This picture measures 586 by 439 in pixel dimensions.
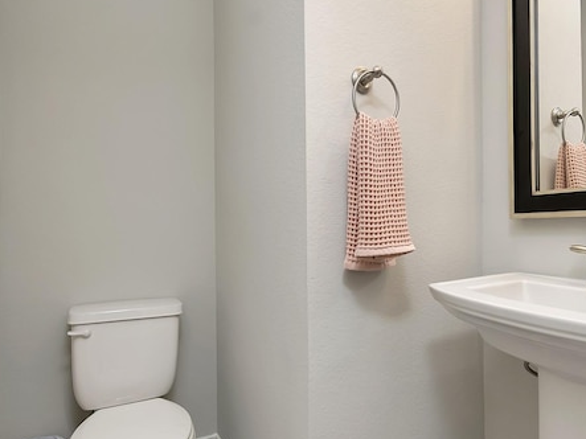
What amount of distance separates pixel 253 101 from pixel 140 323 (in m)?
0.98

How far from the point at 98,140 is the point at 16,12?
0.55m

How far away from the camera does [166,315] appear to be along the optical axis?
159 cm

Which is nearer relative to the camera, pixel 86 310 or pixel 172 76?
pixel 86 310

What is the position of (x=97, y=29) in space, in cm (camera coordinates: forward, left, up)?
(171, 83, 81)

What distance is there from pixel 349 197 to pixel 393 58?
449 mm

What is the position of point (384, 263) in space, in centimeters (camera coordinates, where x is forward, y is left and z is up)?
(100, -25, -12)

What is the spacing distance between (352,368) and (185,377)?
1058 mm

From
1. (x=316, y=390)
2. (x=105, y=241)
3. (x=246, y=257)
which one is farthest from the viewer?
(x=105, y=241)

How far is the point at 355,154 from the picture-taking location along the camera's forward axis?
0.99 metres

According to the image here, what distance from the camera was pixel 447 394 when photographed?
1183 mm

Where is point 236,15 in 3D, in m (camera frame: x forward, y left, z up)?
(1.52, 0.22, 0.79)

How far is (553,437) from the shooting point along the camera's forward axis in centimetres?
82

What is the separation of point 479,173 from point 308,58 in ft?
2.36

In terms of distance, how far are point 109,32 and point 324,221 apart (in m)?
1.39

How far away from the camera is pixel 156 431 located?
126 cm

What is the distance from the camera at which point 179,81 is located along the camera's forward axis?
183 centimetres

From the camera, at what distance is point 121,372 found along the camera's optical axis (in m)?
1.51

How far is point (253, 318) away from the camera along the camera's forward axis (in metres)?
1.36

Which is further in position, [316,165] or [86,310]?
[86,310]

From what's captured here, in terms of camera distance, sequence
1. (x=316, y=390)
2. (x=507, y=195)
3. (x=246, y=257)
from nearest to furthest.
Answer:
(x=316, y=390), (x=507, y=195), (x=246, y=257)

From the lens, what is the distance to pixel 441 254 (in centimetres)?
119

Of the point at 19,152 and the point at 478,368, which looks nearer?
the point at 478,368
